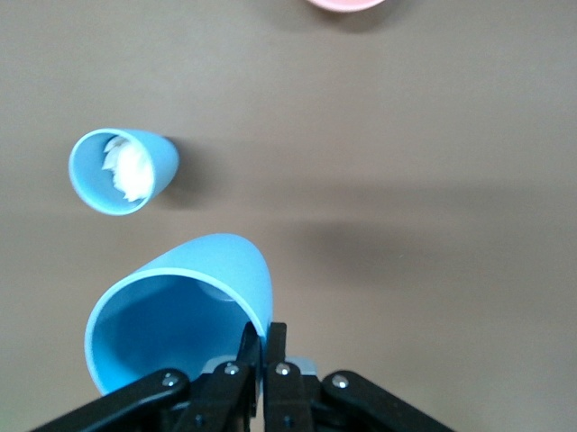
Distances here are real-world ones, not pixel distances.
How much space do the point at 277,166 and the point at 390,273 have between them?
0.656 ft

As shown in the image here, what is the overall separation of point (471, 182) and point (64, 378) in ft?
2.066

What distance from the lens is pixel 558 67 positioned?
0.374 m

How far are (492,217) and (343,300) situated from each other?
21.3 centimetres

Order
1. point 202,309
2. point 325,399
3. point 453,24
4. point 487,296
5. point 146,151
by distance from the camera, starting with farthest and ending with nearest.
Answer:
1. point 487,296
2. point 453,24
3. point 146,151
4. point 202,309
5. point 325,399

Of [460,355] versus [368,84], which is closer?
[368,84]

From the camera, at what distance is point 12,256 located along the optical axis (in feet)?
1.505

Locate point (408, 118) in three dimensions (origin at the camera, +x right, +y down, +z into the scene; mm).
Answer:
(134, -113, 394)

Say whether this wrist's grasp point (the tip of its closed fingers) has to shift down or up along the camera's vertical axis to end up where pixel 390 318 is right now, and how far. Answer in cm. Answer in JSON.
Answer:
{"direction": "down", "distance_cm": 7.7}

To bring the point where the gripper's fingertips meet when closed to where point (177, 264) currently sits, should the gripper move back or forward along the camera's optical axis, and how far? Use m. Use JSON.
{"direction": "back", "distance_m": 0.024}

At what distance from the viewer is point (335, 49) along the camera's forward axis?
376 mm

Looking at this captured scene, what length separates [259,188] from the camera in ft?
1.389

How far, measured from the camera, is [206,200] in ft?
1.409

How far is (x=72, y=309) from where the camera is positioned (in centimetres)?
48.0

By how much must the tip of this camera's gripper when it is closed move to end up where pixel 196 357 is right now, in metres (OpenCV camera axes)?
(-0.038, 0.013, 0.016)

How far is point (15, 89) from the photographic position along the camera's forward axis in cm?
39.7

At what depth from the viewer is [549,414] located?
510 millimetres

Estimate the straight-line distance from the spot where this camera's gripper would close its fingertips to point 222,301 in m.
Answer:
0.077

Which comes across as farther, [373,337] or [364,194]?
[373,337]

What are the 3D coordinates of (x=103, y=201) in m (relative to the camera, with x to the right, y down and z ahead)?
(-0.189, -0.016, 0.350)

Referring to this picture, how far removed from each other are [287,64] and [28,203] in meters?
0.365

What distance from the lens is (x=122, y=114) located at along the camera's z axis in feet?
1.322

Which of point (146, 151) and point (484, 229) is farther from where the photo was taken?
point (484, 229)

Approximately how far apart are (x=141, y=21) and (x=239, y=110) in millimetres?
138

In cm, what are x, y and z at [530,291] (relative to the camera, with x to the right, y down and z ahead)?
(31.4, 9.7, 45.3)

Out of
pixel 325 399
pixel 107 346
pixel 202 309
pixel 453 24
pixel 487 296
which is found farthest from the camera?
pixel 487 296

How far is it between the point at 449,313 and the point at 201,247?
0.400m
